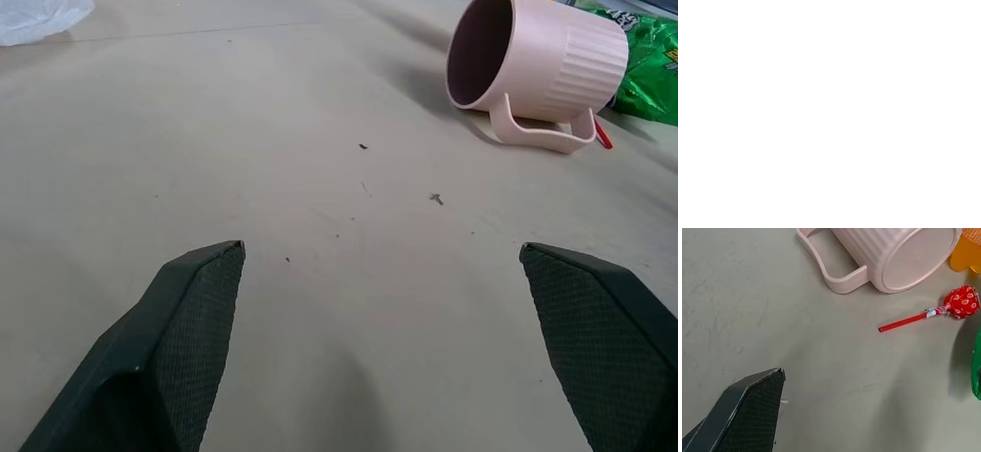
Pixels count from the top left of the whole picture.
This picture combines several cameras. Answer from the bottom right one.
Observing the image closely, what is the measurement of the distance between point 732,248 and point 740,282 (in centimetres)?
3.3

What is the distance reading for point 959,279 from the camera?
236 mm

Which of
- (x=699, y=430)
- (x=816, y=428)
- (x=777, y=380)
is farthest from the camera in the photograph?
(x=816, y=428)

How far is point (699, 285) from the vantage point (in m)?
0.204

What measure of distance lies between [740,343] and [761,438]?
4.68 inches

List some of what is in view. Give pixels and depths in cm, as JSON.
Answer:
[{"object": "red lollipop", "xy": [957, 302], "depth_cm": 20.4}]

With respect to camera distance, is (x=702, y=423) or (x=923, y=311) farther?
(x=923, y=311)

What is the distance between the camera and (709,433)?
0.204 feet

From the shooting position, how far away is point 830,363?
0.184 metres

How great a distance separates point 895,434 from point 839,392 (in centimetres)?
4.4

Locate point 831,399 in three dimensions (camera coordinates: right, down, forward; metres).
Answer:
(0.001, 0.038, 0.171)

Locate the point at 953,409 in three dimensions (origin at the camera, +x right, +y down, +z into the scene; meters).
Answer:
(0.082, 0.047, 0.177)

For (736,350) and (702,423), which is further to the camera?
(736,350)

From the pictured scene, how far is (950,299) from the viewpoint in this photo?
20.8cm

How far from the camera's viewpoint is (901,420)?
0.168 m

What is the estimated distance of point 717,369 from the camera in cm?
17.7

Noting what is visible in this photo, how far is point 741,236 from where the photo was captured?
0.748 ft
